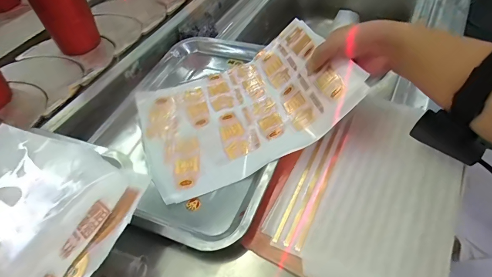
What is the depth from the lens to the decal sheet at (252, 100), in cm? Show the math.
Edge pixels: (149, 173), (366, 71)
Physical size across the view ≈ 33.7 cm
Size in pixels = √((366 − 149)² + (173 − 71)²) = 240 px
Focal length ≈ 330 px
Depth = focal length × physical size / size in pixels = 330 × 33.7 / 240 = 46.3 cm
